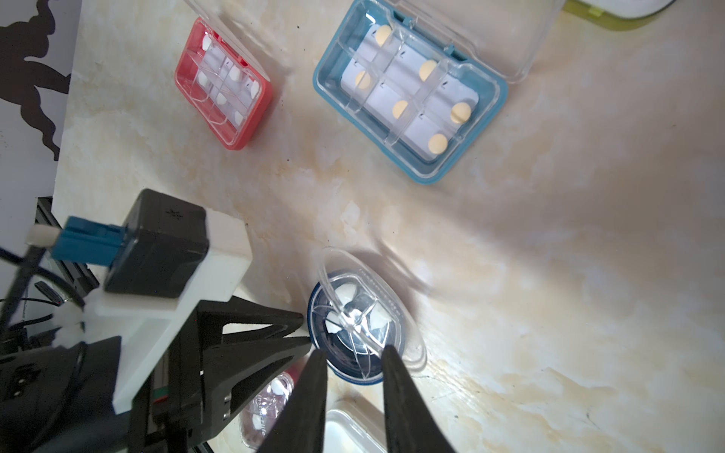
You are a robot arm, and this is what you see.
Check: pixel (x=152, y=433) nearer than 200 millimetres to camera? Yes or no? Yes
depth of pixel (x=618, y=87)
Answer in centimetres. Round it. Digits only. 13
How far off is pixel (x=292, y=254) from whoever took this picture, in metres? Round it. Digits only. 0.22
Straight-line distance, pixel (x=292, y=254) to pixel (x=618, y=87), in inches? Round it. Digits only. 9
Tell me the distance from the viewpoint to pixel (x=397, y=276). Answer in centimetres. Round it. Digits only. 18
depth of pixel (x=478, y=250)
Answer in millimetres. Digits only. 157
